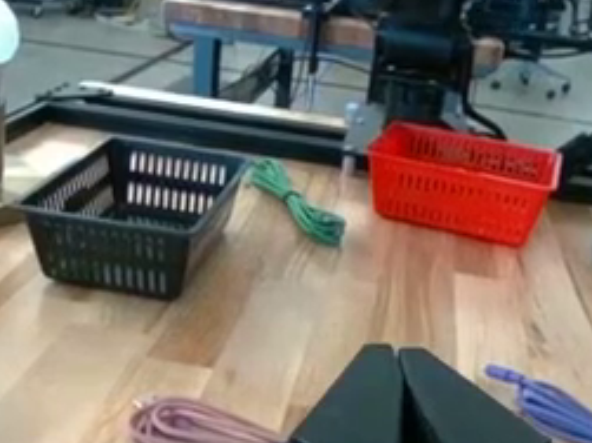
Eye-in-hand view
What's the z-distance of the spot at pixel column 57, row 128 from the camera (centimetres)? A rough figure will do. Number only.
77

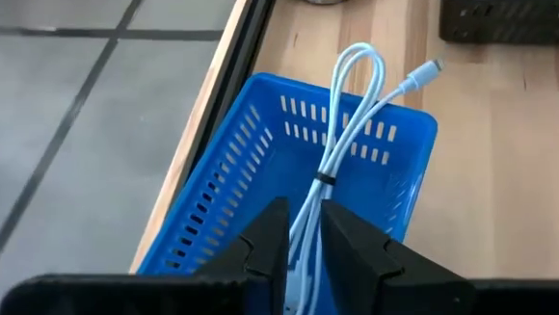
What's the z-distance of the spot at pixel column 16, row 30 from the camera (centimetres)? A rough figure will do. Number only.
199

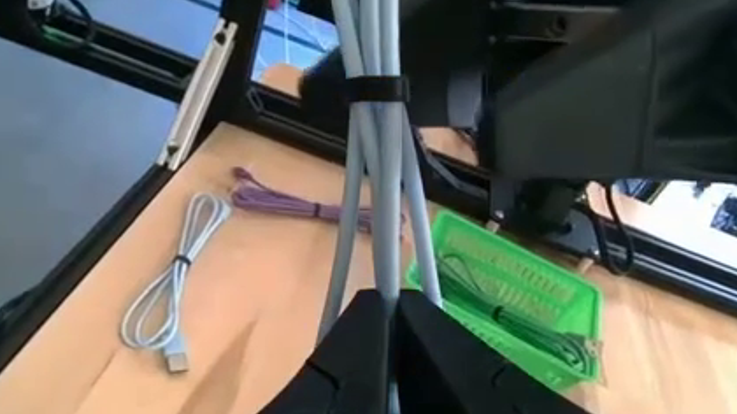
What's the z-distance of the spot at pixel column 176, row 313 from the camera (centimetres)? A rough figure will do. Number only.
39

